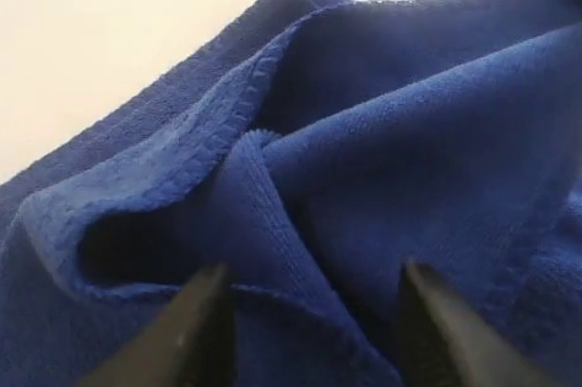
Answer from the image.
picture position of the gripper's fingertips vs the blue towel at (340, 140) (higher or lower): Lower
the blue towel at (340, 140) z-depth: 15 cm
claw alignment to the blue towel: Right by 1 cm, up by 2 cm
